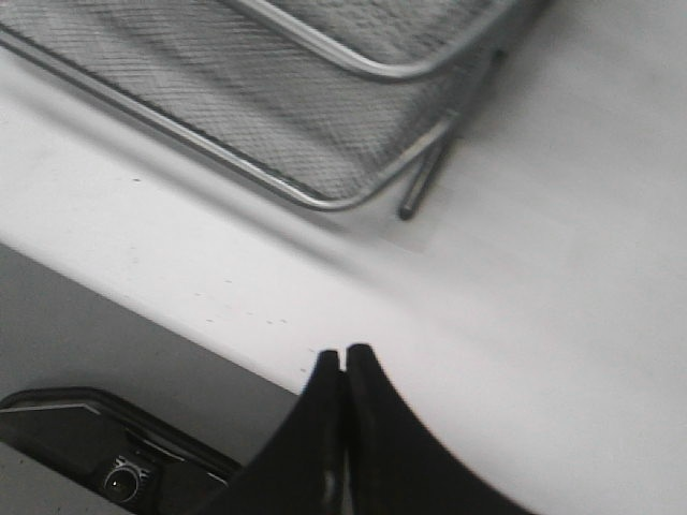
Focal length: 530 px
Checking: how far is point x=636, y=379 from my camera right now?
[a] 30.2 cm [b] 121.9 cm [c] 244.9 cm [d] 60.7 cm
a
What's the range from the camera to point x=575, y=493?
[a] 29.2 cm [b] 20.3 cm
a
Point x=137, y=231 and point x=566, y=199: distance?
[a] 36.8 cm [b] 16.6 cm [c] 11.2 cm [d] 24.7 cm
d
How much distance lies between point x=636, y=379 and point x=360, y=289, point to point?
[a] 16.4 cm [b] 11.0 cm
a
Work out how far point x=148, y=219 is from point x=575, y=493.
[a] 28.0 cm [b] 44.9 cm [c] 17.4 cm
a
